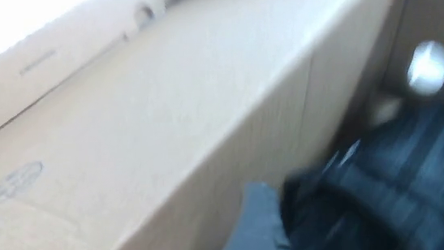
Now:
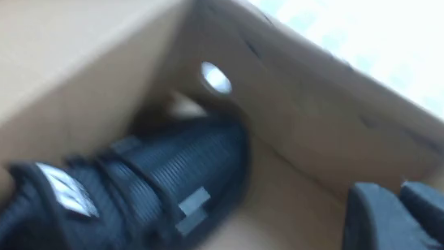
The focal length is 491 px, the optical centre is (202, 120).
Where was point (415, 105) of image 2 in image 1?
out of view
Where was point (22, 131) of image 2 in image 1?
[277, 110]
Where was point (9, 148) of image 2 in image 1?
[263, 132]
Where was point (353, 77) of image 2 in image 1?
out of view
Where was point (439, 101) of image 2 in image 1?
out of view
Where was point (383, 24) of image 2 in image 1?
out of view
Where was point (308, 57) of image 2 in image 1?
out of view
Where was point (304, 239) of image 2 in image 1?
out of view
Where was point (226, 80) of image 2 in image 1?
out of view
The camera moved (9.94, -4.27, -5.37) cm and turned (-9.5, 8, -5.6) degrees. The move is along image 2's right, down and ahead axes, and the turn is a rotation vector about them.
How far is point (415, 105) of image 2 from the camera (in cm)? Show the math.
In image 1: out of view, so can't triangulate
Depth ≈ 29.1 cm
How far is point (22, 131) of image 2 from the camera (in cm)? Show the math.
In image 1: (277, 110)
Lens distortion: small
With the camera's turn undone = (277, 110) rotated by (9.5, -8, 5.6) degrees = (213, 32)
Disparity in x = 213 − 22 = 191 px
Pixels from centre = 213 − 202 = 11 px
Depth = (focal length × move right − pixels from centre × move ahead) / disparity = (491 × 9.94 − 11 × (-5.37)) / 191 = (4880.54 − (-59.07)) / 191 = 4939.61 / 191 = 25.9 cm
